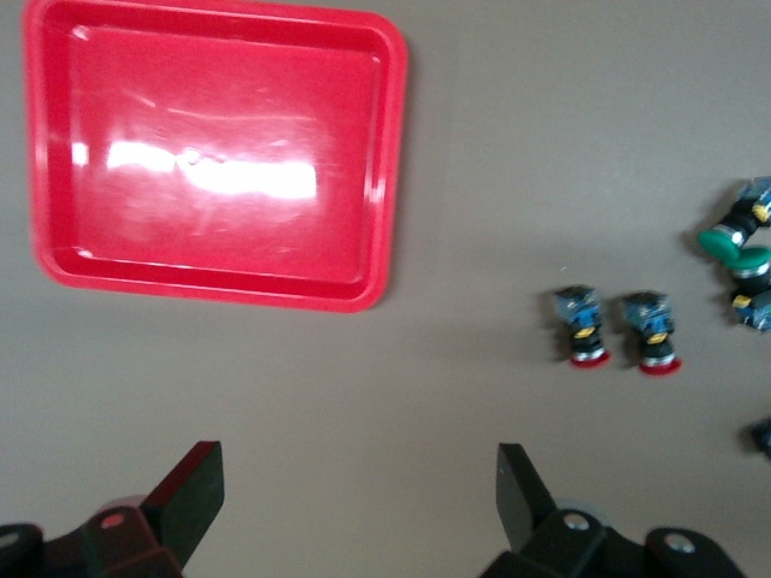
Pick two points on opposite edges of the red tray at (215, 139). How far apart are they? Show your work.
Physical size ≈ 32.9 cm
Edge pixels: (30, 132), (396, 165)
Size in pixels = √((396 − 30)² + (165 − 132)²) = 367 px
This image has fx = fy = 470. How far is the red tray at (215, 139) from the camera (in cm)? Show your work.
Distance = focal length × physical size / size in pixels = 470 × 32.9 / 367 = 42.1 cm
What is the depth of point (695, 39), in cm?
42.5
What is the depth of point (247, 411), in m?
0.492
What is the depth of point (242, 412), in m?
0.493
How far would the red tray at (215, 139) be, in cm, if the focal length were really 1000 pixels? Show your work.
Distance = focal length × physical size / size in pixels = 1000 × 32.9 / 367 = 89.6 cm
